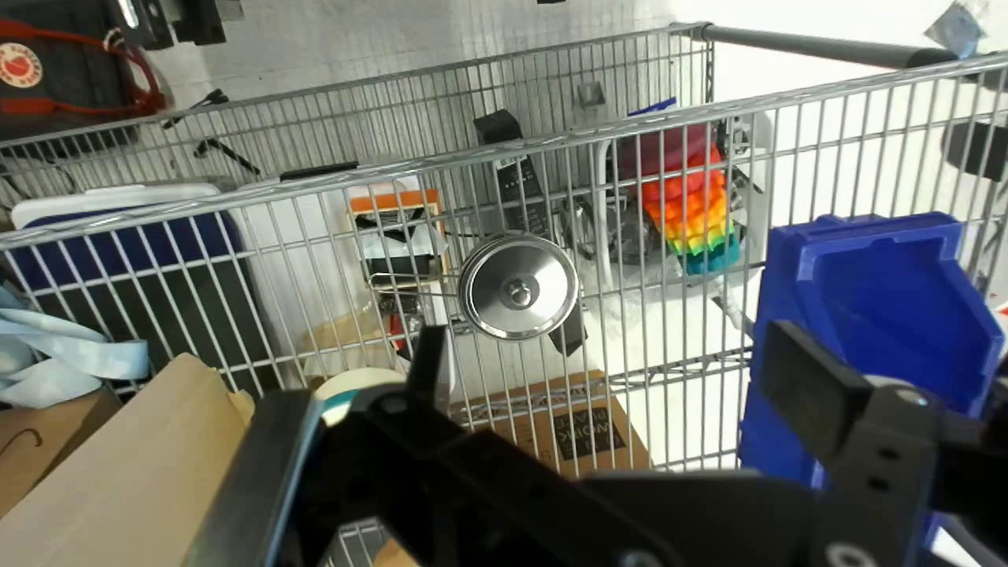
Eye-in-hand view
Q: Tell me the distance from the viewpoint to the lid @ <520, 276>. (Unit: centimetres)
A: 48.7 cm
Q: Before I do anything, I need to know how wide the lid @ <520, 276> is. (Unit: centimetres)
A: 10.5 cm
